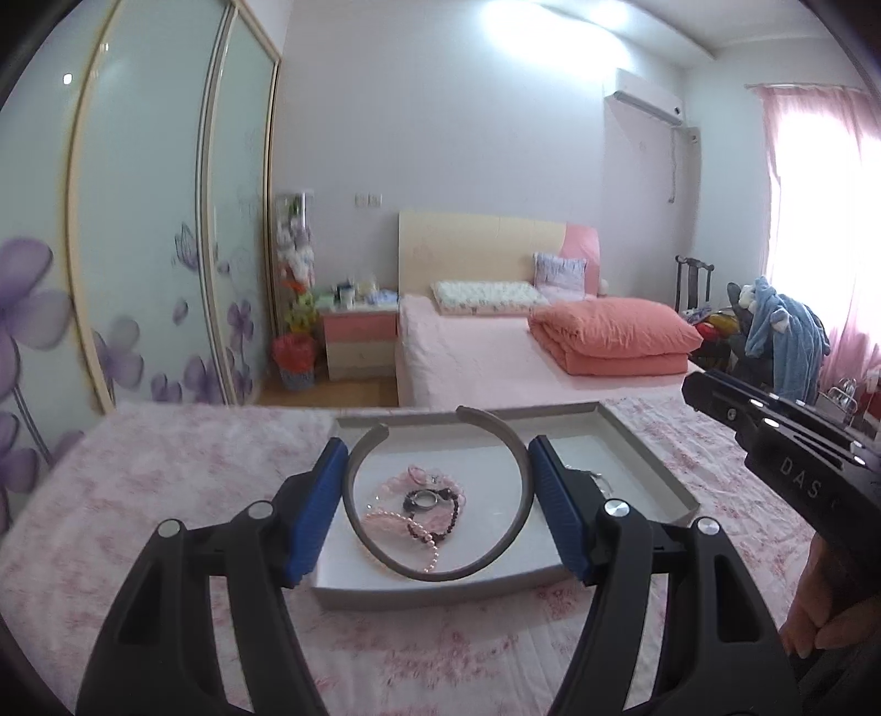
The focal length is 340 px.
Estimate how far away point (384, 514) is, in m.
0.26
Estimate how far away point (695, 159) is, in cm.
207.1
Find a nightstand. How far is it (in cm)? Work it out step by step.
Location: (362, 334)
Endpoints: (358, 304), (363, 377)
Span in the image = sqrt((363 - 358)**2 + (377 - 304)**2) = 73 px
True span ~ 45.4 cm
Depth = focal length * true span / span in the image = 340 * 45.4 / 73 = 211.5 cm
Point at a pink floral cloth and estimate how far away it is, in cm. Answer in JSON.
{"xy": [194, 463], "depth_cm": 29.5}
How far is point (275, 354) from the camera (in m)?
1.85
